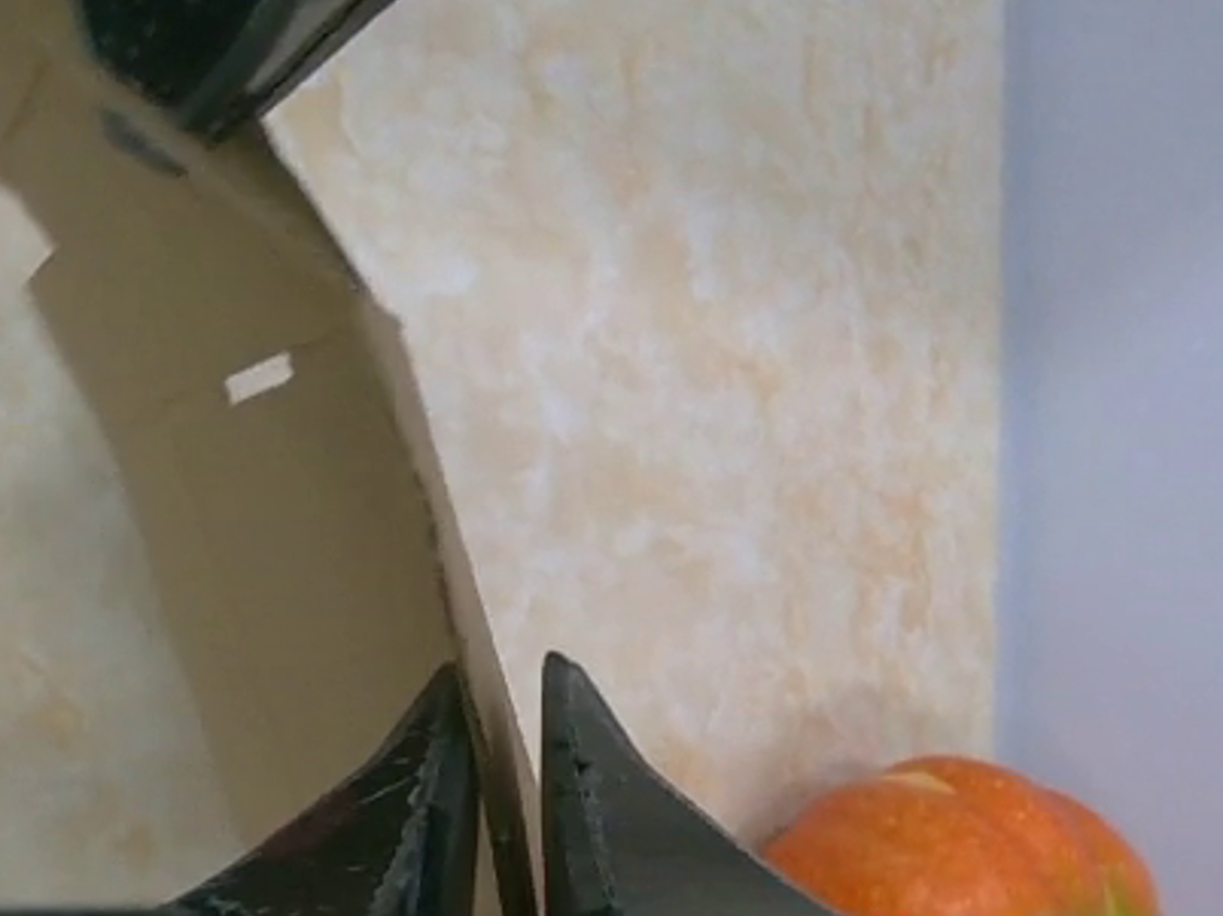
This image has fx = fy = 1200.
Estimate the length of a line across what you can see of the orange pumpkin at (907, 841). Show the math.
Actual span ≈ 15.5 cm
Edge pixels: (771, 841), (1124, 841)
Apparent span = 1124 − 771 = 353 px
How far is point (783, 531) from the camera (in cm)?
58.2
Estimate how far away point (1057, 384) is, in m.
0.70
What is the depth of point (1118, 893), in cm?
50.0
